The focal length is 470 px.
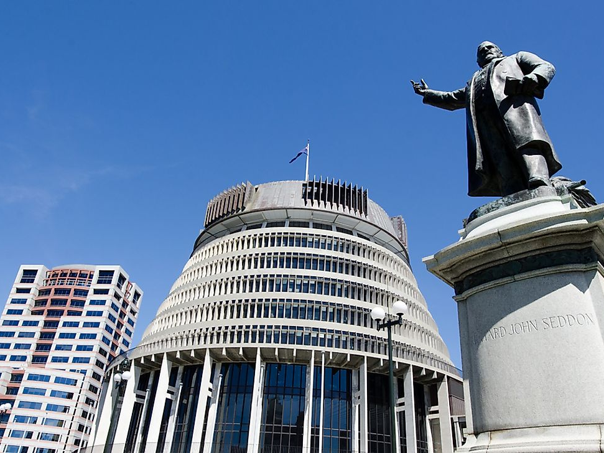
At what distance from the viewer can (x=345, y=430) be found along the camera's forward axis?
171ft

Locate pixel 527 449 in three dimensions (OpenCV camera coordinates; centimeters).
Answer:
(187, 185, 386)

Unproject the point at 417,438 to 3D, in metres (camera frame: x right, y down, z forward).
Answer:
(13.70, 25.09, 55.36)

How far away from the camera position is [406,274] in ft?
221

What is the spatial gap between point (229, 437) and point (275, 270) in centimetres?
1947

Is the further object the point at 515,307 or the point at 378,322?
the point at 378,322

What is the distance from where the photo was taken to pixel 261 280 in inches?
2289

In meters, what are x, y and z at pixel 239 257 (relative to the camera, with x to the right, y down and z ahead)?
(-8.15, 4.05, 61.52)

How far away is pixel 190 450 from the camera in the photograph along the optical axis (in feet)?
167

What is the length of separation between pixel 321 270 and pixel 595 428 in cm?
5567

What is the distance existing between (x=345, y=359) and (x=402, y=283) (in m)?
16.7

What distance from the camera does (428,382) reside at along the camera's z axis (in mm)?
57966

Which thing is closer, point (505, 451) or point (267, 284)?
point (505, 451)

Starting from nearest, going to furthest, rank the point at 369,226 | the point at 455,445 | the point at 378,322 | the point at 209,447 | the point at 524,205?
the point at 524,205 < the point at 378,322 < the point at 209,447 < the point at 455,445 < the point at 369,226

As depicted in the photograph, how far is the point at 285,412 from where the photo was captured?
52172 millimetres

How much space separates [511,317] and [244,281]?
181 feet

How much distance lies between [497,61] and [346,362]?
50.2m

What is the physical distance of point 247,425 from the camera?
51.2m

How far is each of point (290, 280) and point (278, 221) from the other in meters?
11.2

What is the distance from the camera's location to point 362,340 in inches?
2083

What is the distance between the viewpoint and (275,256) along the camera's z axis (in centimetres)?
6013

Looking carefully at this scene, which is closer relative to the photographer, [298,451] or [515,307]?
[515,307]

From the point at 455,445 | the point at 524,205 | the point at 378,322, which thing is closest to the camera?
the point at 524,205
